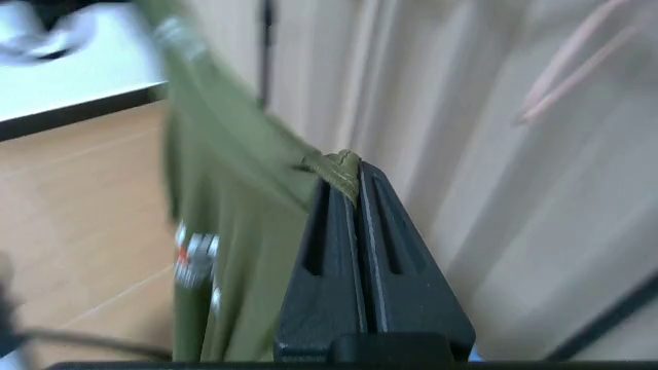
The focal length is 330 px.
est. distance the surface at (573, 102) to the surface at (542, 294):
19 in
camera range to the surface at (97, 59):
64 in
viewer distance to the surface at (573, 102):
23 in
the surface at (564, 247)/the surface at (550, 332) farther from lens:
the surface at (550, 332)
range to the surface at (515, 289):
33 in
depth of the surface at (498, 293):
35 in
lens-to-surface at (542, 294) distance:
32 in
